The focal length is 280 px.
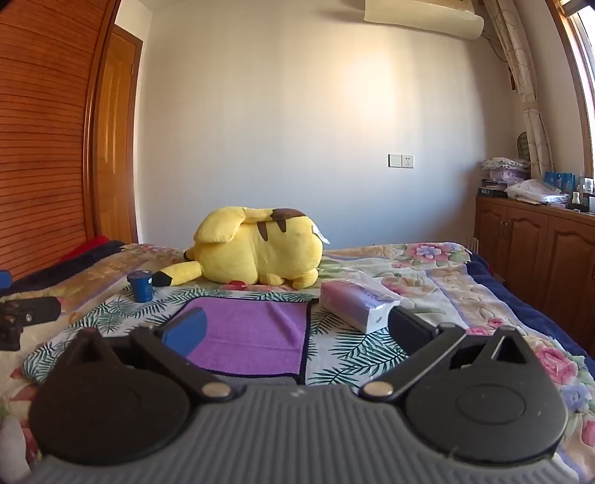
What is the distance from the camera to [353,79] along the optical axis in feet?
5.111

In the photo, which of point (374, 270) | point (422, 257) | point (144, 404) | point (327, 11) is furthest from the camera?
point (327, 11)

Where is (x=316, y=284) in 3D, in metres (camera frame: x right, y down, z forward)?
(0.049, 0.114, 0.783)

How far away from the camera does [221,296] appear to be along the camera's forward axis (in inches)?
25.11

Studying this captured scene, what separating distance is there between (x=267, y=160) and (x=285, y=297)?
1.282 meters

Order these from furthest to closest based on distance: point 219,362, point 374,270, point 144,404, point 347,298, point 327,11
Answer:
point 327,11, point 374,270, point 347,298, point 219,362, point 144,404

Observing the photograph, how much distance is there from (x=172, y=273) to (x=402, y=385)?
74.9cm

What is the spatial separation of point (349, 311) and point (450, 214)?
4.999ft

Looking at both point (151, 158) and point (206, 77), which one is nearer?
point (206, 77)

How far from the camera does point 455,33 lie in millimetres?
1307

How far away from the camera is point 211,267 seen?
29.55 inches

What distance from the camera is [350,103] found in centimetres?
160.0

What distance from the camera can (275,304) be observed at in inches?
23.58

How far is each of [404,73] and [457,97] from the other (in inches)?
16.46

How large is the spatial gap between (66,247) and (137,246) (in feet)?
1.070

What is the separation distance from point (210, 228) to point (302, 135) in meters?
1.169

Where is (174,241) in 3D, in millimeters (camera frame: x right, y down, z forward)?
(-931, -22, 1920)

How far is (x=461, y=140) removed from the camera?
1553 millimetres

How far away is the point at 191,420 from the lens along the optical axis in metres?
0.047

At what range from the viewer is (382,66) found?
151.1cm

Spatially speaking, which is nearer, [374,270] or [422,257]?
[374,270]

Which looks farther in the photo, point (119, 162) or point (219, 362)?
point (119, 162)

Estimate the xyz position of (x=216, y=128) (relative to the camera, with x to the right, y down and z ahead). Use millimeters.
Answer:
(-560, -789, 1702)
